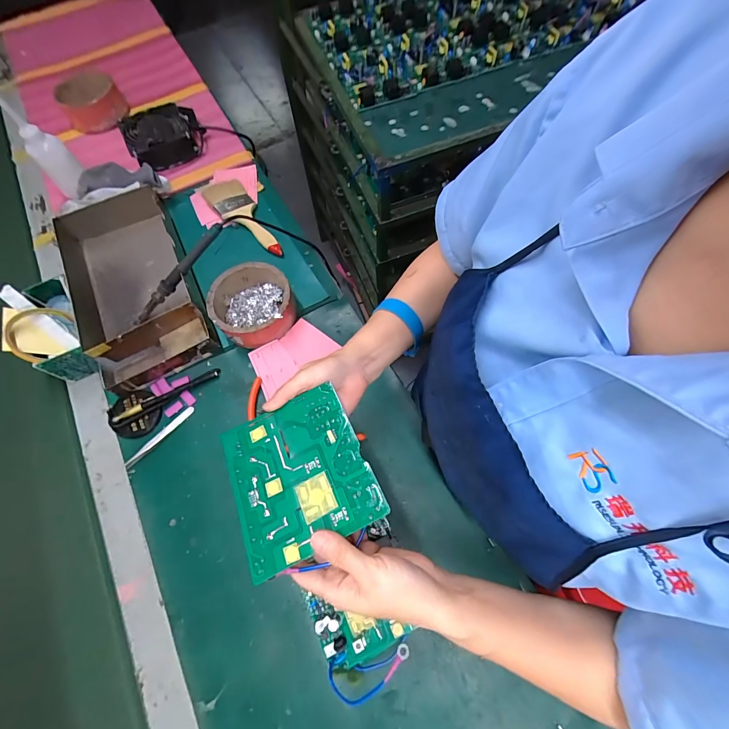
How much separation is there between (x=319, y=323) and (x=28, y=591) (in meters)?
0.49

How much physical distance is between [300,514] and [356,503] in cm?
4.7

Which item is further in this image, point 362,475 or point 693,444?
point 362,475

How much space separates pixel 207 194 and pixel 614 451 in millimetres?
701

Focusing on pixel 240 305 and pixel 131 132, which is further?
pixel 131 132

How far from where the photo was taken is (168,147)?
668mm

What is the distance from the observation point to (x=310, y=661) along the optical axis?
0.39 m

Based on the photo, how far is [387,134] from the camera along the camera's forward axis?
2.020 feet

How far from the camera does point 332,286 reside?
581 mm

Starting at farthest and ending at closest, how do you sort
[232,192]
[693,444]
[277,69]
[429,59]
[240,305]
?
[277,69] > [429,59] > [232,192] > [240,305] > [693,444]

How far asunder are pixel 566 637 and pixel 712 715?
0.08 meters

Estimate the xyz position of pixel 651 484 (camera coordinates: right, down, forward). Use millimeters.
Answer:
(145, 60, 173)

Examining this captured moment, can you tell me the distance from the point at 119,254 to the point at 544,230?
2.203 feet

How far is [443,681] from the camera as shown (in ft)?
1.23

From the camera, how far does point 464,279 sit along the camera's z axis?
277mm

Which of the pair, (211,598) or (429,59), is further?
(429,59)

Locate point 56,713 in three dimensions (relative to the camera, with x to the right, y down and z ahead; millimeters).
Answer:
(-338, 382, 379)

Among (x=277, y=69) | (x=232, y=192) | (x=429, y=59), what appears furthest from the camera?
(x=277, y=69)

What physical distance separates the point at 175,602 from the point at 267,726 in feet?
0.54

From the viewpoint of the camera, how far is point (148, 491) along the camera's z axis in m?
0.46

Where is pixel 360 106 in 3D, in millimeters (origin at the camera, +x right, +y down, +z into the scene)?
(-7, -493, 660)

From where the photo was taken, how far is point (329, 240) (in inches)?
55.26

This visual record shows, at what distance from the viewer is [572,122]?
195mm
